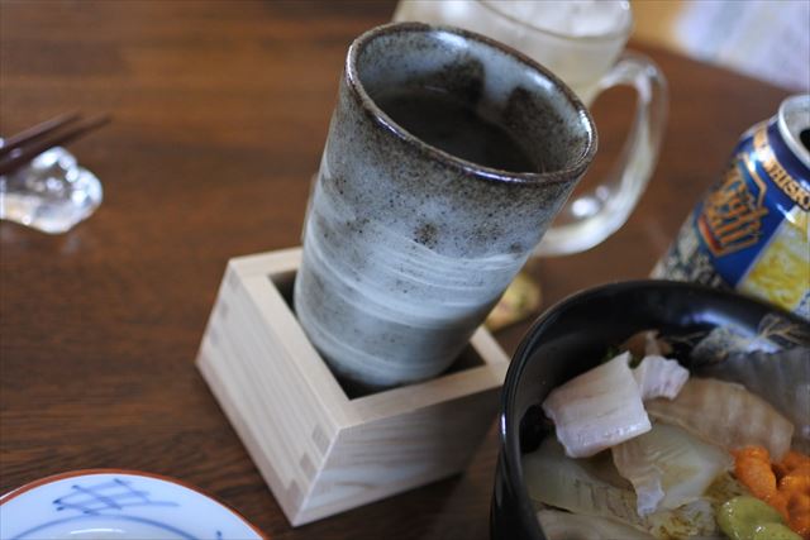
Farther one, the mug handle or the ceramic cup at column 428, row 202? the mug handle
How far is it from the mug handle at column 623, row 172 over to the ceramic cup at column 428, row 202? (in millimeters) 219 mm
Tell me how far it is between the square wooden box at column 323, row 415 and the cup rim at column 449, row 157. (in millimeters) 105 mm
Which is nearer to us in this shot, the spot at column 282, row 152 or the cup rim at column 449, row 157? the cup rim at column 449, row 157
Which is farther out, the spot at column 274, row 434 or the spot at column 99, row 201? the spot at column 99, row 201
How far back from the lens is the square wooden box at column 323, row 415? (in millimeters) 467 mm
